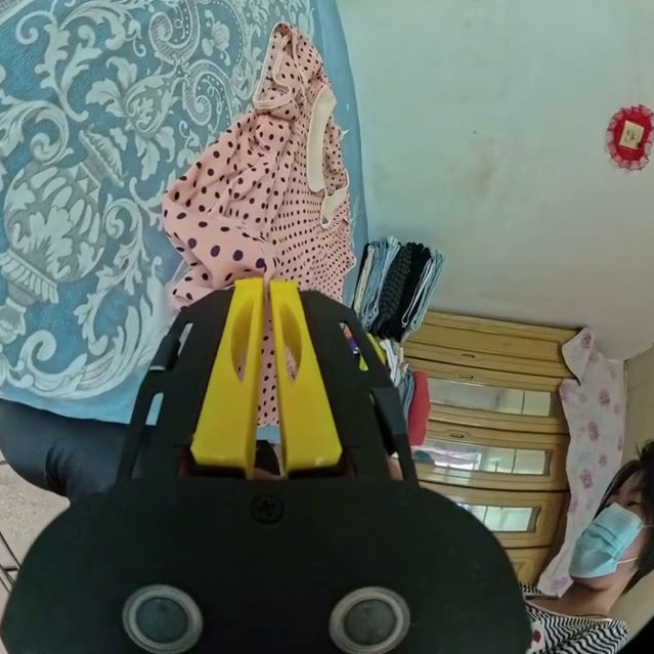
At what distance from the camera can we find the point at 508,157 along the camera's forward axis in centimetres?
78.5

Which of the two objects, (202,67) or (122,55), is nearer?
(122,55)

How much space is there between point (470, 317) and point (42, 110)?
2.038 meters

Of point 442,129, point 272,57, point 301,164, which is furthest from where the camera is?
point 442,129

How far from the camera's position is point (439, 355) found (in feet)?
5.693

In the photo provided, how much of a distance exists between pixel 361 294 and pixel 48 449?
107.9cm

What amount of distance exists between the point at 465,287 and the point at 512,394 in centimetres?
73.6

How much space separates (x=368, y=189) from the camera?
1.057 m

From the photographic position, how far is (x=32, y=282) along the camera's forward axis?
87mm

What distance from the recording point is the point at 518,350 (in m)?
1.684

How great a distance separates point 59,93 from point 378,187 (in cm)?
111.5

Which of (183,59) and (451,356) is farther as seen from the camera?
(451,356)

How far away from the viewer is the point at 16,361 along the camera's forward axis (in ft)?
0.281

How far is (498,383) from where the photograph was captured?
1.637 metres

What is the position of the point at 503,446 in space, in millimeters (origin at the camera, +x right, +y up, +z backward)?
(1078, -723, -1518)

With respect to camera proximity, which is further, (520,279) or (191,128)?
(520,279)

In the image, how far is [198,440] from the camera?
6.3 centimetres

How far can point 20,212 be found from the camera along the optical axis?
73 mm

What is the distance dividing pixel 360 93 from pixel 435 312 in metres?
1.437

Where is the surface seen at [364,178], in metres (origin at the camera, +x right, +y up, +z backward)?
(0.162, 0.553, -1.006)

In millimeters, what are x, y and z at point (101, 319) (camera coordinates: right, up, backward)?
(-130, 1, -134)

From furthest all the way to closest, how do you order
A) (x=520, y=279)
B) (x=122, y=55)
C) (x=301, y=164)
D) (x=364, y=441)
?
(x=520, y=279), (x=301, y=164), (x=122, y=55), (x=364, y=441)

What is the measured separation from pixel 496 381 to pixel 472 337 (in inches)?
12.42
